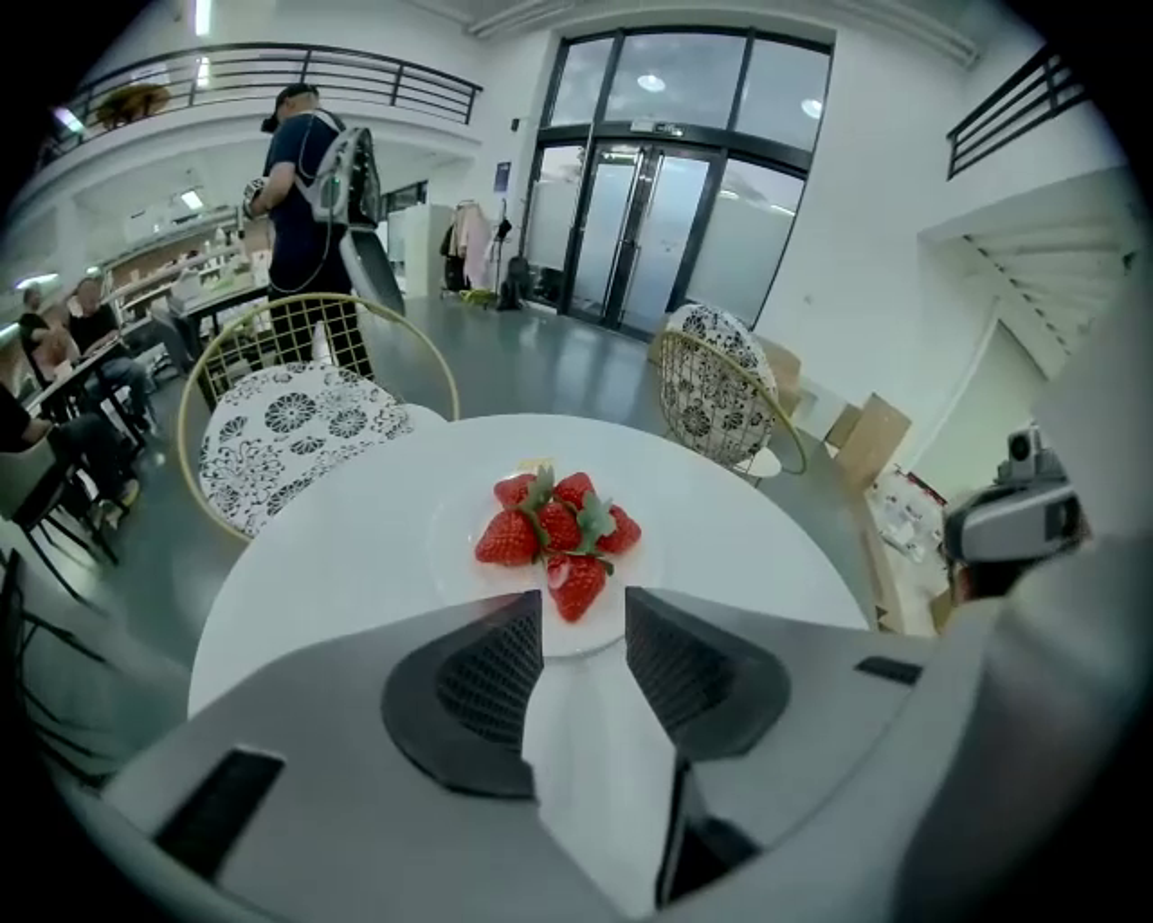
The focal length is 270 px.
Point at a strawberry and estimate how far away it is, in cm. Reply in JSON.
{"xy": [510, 543], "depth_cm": 14.3}
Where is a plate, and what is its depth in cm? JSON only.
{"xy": [465, 511], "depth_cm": 17.6}
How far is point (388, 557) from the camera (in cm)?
14.3
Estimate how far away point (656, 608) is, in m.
0.08
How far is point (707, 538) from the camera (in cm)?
20.9
